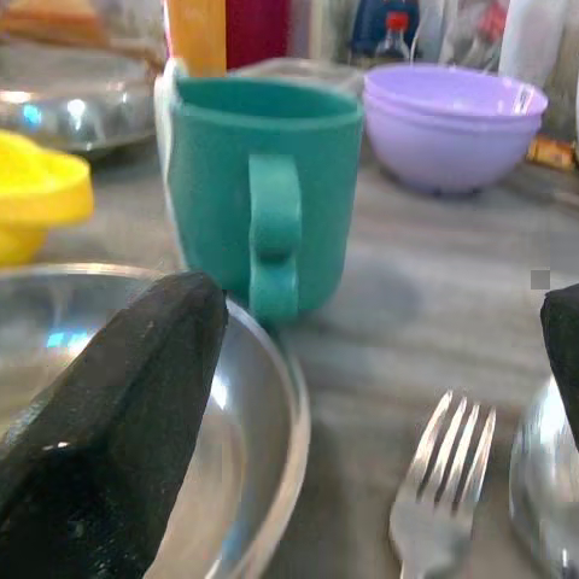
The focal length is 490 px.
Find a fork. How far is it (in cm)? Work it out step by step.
Pixel: (439, 507)
Edge pixels: (403, 479), (479, 497)
Size in pixels = sqrt((479 - 403)^2 + (497 - 479)^2) = 78 px
True size ≈ 2.3 cm
Distance = focal length * true size / size in pixels = 490 * 2.3 / 78 = 14.4 cm
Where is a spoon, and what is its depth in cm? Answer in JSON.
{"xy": [550, 507], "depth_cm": 14.3}
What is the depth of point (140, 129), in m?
0.341
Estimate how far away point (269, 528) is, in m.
0.111
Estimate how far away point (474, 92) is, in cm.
41.4
